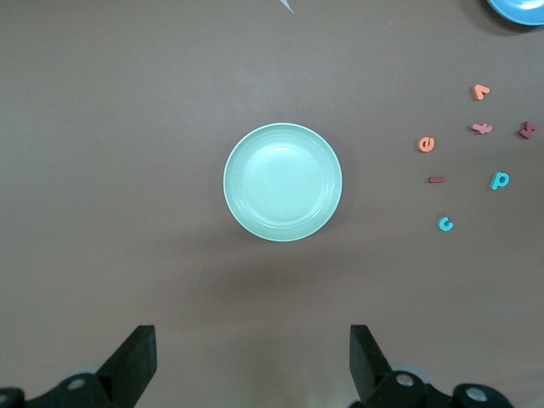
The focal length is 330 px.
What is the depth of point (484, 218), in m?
0.593
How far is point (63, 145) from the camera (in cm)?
55.0
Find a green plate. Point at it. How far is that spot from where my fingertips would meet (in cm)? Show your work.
Where the fingertips would meet: at (253, 332), depth ≈ 16.4 cm
Green plate: at (282, 178), depth ≈ 56.5 cm
Forward = object depth − fingertip depth = 56.5 − 16.4 = 40.1 cm
Right of the fingertips ≈ 2.4 cm
Down from the fingertips ≈ -11.3 cm
Total distance = √(forward² + right² + down²) = √(40.1² + 2.4² + (-11.3)²) = 41.7 cm
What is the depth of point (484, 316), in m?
0.627
